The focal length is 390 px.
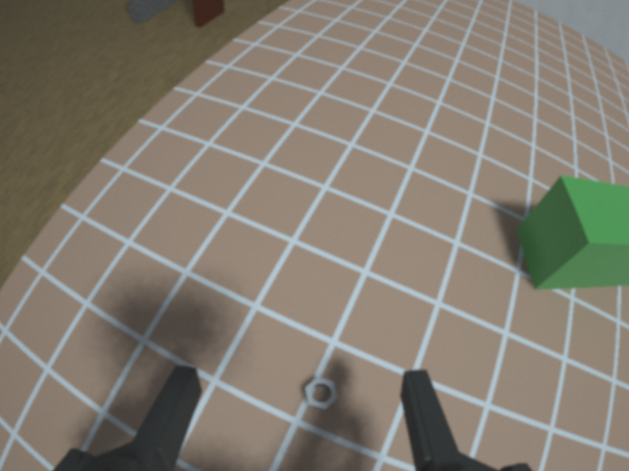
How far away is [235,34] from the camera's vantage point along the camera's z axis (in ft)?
5.520

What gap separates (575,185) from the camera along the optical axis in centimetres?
17.1

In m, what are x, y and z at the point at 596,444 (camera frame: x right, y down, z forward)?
(0.152, 0.111, 0.147)

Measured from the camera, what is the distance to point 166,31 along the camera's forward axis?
170.6cm

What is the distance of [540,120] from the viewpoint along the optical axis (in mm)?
286

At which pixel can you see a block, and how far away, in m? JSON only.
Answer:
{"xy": [596, 234], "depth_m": 0.154}

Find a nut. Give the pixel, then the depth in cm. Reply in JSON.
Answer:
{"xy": [327, 386], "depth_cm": 16.0}

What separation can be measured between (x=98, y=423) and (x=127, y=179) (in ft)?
0.474

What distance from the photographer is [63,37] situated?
174.8cm

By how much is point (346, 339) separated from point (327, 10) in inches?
13.34

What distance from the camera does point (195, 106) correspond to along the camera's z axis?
26.1 centimetres

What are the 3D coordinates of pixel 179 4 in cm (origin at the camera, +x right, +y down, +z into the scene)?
(-79.5, -135.8, 189.4)

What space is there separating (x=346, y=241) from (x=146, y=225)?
11.3 centimetres

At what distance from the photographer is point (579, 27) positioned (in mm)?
431

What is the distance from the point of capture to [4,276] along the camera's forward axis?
3.130 ft

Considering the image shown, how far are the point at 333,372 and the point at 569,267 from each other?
13.5 centimetres
